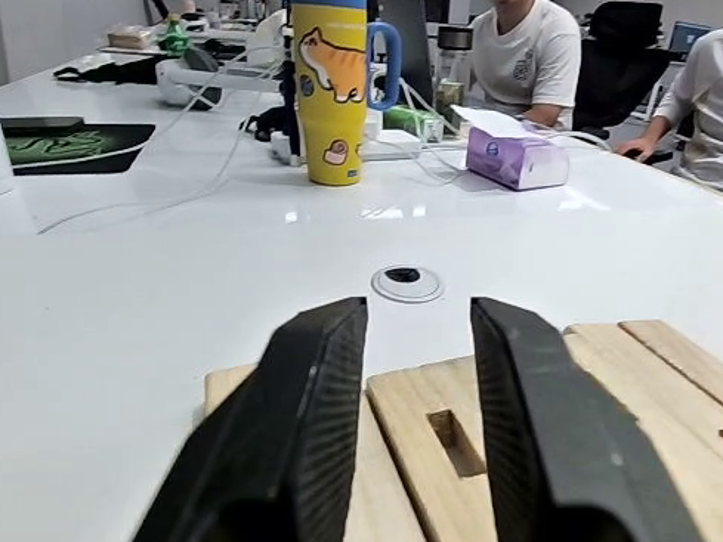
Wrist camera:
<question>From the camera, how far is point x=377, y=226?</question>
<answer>That's 46.1 cm.</answer>
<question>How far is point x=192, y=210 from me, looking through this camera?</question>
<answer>48.5 cm.</answer>
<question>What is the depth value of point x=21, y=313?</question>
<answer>Roughly 31.4 cm.</answer>
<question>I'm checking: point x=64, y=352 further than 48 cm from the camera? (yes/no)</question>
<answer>No</answer>
